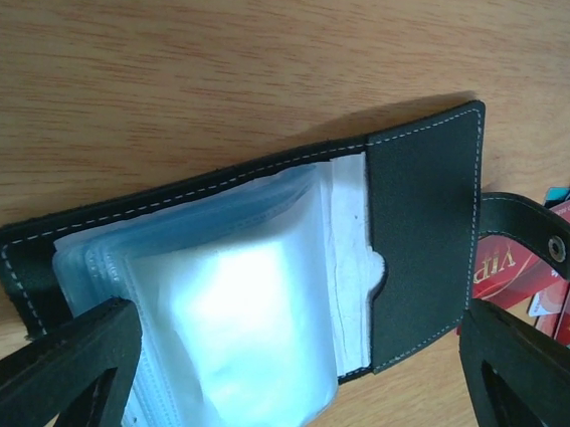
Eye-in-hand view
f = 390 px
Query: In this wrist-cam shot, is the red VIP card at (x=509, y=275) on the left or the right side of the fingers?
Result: right
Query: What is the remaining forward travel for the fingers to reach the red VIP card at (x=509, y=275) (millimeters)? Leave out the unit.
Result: 89
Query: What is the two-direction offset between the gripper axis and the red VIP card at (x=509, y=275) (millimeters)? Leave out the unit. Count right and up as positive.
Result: (106, -58)
